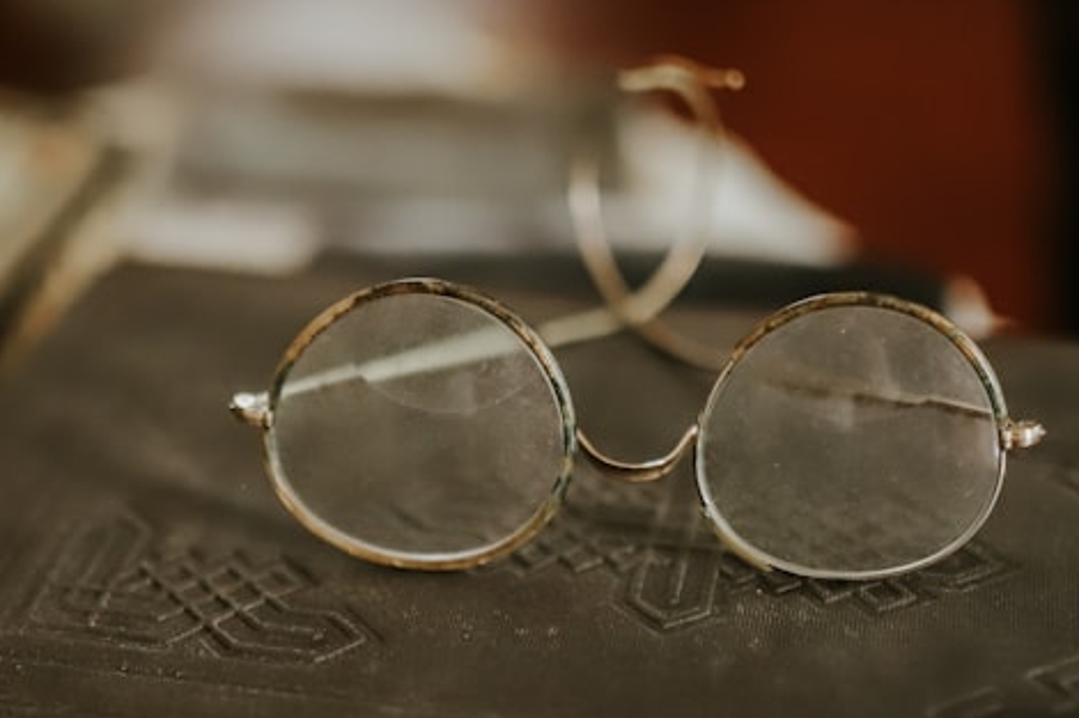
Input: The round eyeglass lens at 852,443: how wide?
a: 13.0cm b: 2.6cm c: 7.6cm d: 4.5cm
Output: d
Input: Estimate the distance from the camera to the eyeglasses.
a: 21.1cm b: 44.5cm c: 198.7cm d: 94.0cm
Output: b
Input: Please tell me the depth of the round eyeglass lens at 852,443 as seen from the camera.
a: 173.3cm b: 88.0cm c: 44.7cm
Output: c
